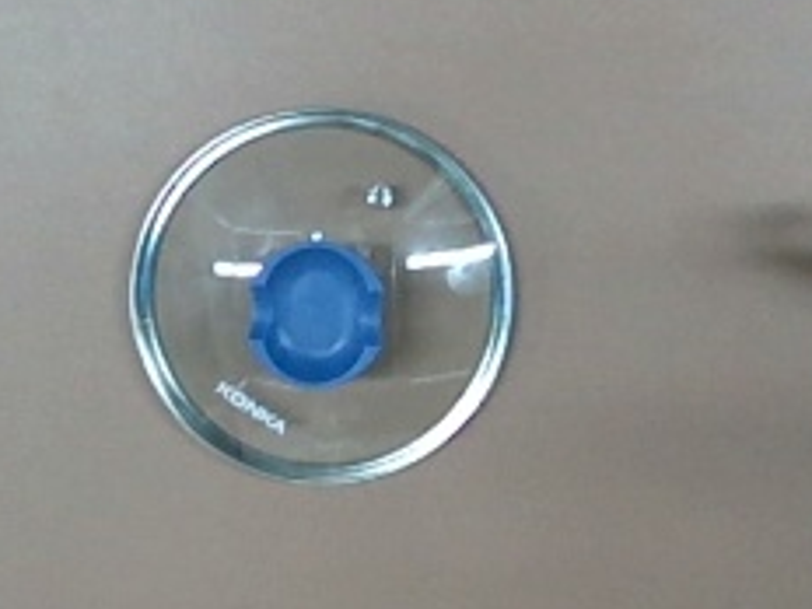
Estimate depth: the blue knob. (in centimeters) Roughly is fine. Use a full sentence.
The distance between the camera and the blue knob comes out to 57 centimeters.
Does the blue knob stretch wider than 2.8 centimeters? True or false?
true
